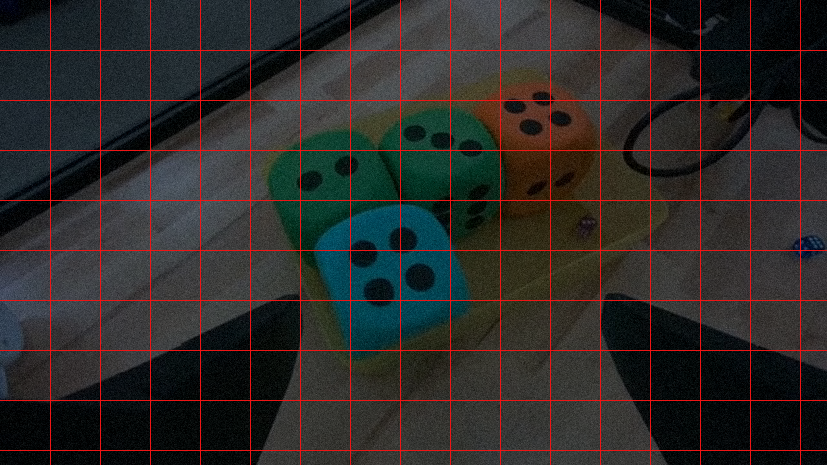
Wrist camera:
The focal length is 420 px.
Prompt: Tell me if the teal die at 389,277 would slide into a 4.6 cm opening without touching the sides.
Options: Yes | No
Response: No

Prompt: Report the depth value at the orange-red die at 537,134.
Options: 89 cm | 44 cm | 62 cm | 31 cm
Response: 31 cm

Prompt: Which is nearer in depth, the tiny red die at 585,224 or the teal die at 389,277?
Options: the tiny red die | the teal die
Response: the teal die

